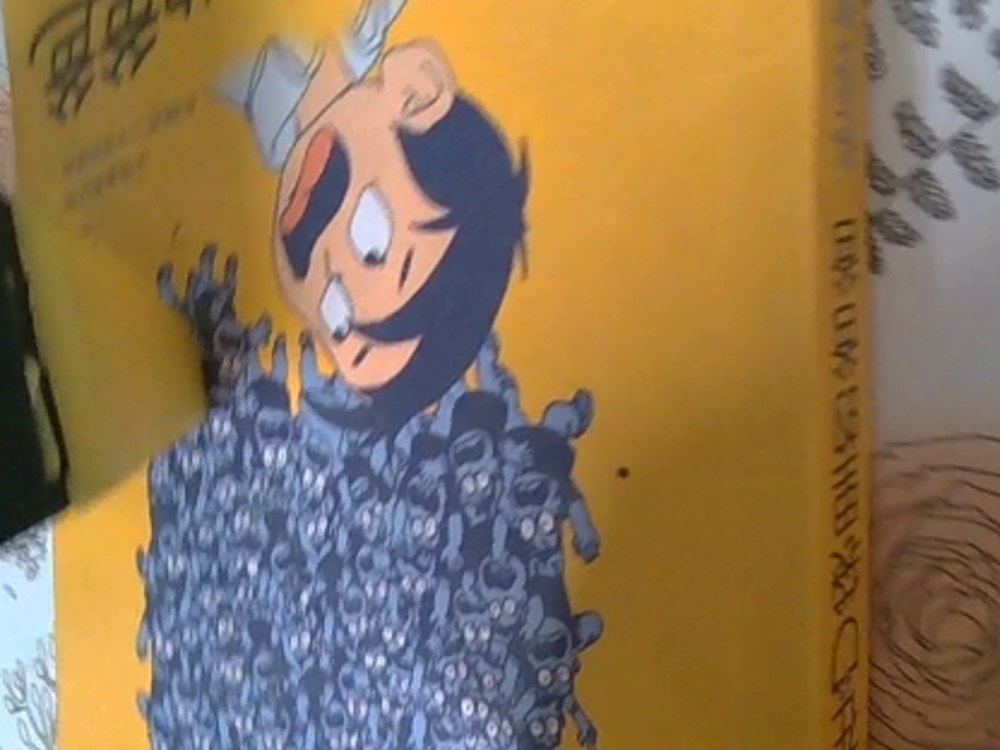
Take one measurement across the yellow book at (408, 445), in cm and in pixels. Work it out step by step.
True size ≈ 8.4 cm
Edge pixels: (85, 445), (866, 445)
Size in pixels = 866 - 85 = 781 px
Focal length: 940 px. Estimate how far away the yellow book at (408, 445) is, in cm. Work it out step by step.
Distance from the camera = focal length * true size / size in pixels = 940 * 8.4 / 781 = 10.1 cm
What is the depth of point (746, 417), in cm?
8.9
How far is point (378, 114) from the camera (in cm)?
11.3
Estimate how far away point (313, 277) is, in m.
0.12
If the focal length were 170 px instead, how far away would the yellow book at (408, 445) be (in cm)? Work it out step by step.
Distance from the camera = focal length * true size / size in pixels = 170 * 8.4 / 781 = 1.8 cm
